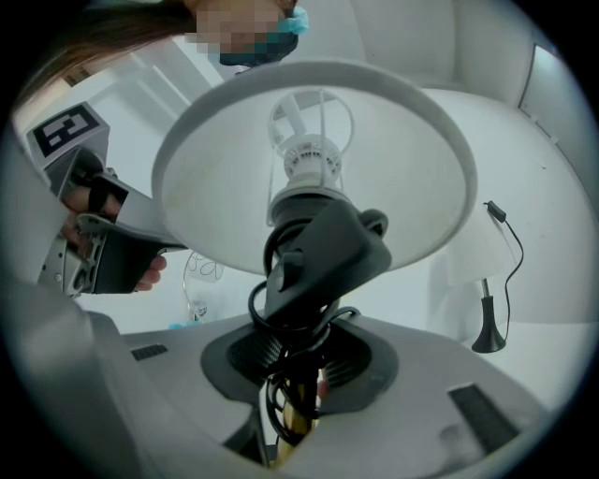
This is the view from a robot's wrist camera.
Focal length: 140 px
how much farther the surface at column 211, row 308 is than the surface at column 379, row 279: 16.5 cm
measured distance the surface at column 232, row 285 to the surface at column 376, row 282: 61.1 cm
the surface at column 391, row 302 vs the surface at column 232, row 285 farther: the surface at column 232, row 285
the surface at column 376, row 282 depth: 41.6 cm
